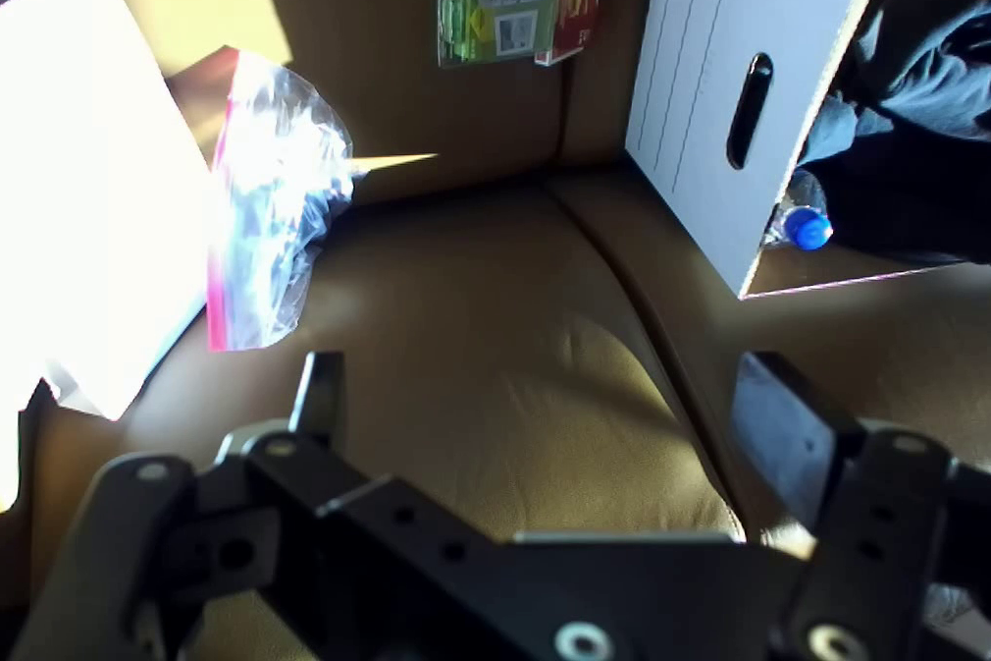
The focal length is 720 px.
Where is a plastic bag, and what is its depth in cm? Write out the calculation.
Pixel: (286, 148)
Endpoints: (275, 340), (287, 70)
Size in pixels = sqrt((287 - 275)**2 + (340 - 70)**2) = 270 px
True size ~ 24.8 cm
Distance from the camera = focal length * true size / size in pixels = 720 * 24.8 / 270 = 66.1 cm
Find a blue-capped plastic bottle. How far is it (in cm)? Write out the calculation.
Pixel: (801, 227)
Endpoints: (794, 245), (818, 182)
Size in pixels = sqrt((818 - 794)**2 + (245 - 182)**2) = 67 px
True size ~ 5.7 cm
Distance from the camera = focal length * true size / size in pixels = 720 * 5.7 / 67 = 61.3 cm
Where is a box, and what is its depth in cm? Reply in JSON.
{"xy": [753, 19], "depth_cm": 57.4}
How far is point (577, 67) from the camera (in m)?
0.777
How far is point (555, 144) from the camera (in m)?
0.843
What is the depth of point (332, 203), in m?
0.744
